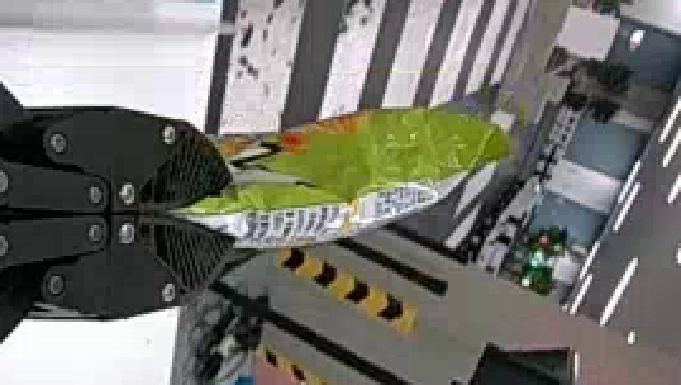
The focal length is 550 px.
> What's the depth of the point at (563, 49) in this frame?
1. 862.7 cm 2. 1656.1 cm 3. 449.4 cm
1
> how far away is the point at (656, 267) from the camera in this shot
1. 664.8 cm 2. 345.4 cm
1
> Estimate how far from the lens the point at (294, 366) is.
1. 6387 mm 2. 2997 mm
2
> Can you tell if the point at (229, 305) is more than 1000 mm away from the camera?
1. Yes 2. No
1
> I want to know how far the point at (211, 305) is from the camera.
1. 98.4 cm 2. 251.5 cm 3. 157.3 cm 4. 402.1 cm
2
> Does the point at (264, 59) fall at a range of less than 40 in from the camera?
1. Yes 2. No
2
